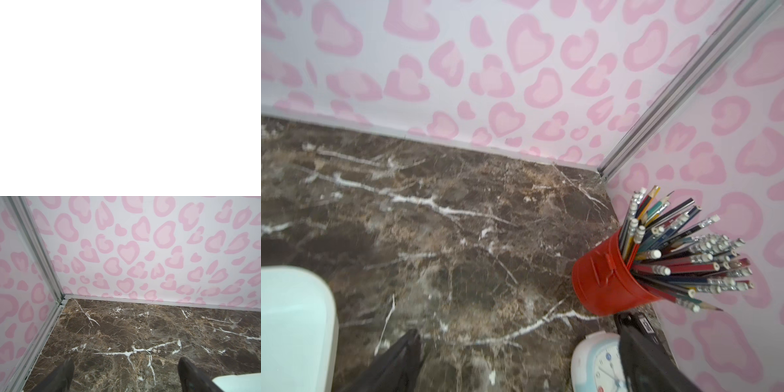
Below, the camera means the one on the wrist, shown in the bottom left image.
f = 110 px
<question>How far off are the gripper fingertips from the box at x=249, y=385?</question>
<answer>Something like 41.6 cm.</answer>
